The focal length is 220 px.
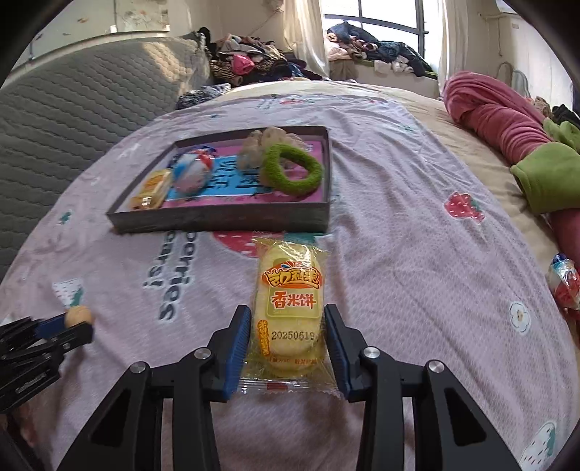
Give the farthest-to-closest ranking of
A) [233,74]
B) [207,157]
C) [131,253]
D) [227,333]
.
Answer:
[233,74] → [207,157] → [131,253] → [227,333]

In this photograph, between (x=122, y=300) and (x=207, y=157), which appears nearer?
(x=122, y=300)

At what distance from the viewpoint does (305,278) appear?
0.12 m

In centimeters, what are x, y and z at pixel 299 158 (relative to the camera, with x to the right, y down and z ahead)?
(1.5, -11.8, 25.9)

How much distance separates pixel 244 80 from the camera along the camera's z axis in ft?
4.25

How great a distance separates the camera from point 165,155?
352mm

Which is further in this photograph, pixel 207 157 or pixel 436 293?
pixel 207 157

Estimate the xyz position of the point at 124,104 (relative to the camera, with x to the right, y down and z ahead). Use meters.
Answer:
(-0.709, -0.646, 0.596)

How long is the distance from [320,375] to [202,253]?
16.0 centimetres

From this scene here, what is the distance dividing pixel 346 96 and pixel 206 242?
2.496 ft

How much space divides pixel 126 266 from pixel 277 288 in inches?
7.74

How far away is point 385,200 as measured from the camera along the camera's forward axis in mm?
233

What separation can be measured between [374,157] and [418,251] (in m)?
0.20

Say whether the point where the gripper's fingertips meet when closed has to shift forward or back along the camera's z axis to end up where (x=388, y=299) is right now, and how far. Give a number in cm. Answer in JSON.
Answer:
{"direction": "forward", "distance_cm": 2.1}

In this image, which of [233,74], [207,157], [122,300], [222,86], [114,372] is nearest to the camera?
[114,372]

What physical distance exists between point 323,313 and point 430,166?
1.051 ft

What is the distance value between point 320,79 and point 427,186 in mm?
2033

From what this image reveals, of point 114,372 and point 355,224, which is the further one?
point 355,224

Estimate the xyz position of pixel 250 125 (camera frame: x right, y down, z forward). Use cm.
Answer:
(-8.4, -28.5, 43.0)

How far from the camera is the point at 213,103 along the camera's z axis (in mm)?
852

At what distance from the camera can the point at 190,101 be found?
0.92 meters

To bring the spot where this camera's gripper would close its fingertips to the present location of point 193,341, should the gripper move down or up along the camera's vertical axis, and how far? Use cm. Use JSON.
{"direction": "down", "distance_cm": 2.5}

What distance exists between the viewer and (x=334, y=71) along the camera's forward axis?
1783mm

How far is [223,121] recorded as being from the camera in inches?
18.84

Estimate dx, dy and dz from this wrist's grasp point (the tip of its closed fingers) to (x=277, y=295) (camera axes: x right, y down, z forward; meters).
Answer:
(-0.006, -0.015, -0.015)

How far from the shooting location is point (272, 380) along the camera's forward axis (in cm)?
9.8

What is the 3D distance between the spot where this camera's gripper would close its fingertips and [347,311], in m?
0.04
